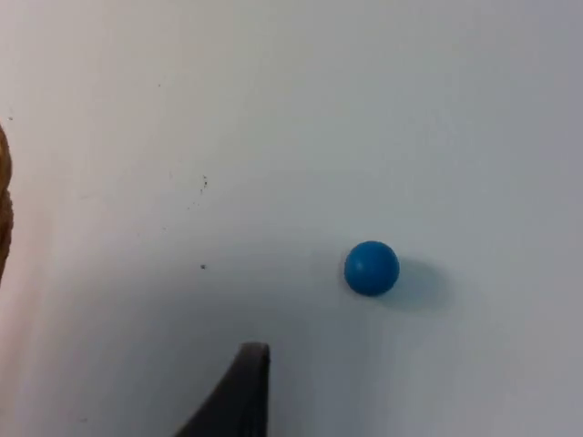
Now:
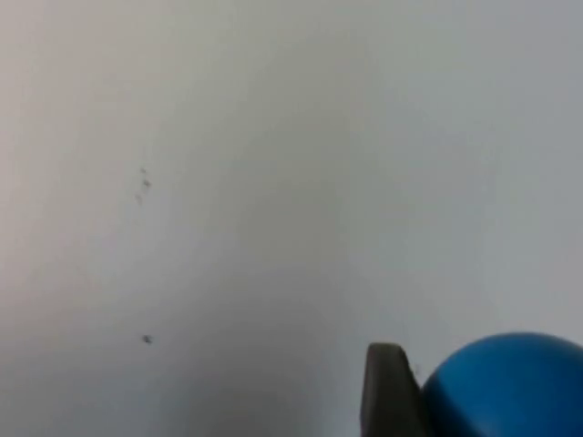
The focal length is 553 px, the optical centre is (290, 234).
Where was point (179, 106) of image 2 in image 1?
[223, 139]
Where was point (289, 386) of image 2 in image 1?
[294, 295]
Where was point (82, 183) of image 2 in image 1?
[165, 183]
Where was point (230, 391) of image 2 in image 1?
[258, 300]
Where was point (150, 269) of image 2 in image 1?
[206, 230]
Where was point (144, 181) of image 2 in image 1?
[202, 180]
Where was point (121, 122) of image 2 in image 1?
[189, 149]
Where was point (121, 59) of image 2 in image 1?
[189, 116]
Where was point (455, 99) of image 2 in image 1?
[382, 130]
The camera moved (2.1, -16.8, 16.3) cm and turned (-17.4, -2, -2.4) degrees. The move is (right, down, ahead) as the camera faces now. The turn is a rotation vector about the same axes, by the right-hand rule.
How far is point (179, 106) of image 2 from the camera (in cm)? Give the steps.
Match in image 1: (223, 139)
Lens distortion: small
Corrected for the turn = (223, 139) rotated by (17.4, 2, 2.4) degrees = (245, -52)
Parallax in y = -52 - 106 = -158 px
Pixels from centre = -52 - 234 = -286 px
Depth = (focal length × move down - pixels from centre × move ahead) / parallax = (553 × (-16.8) - (-286) × 16.3) / (-158) = (-9290.4 - (-4661.8)) / (-158) = -4628.6 / (-158) = 29.3 cm
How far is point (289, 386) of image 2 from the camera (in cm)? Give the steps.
Match in image 1: (294, 295)
Lens distortion: small
Corrected for the turn = (294, 295) rotated by (17.4, 2, 2.4) degrees = (315, 126)
Parallax in y = 126 - 386 = -260 px
Pixels from centre = 126 - 234 = -108 px
Depth = (focal length × move down - pixels from centre × move ahead) / parallax = (553 × (-16.8) - (-108) × 16.3) / (-260) = (-9290.4 - (-1760.4)) / (-260) = -7530 / (-260) = 29.0 cm
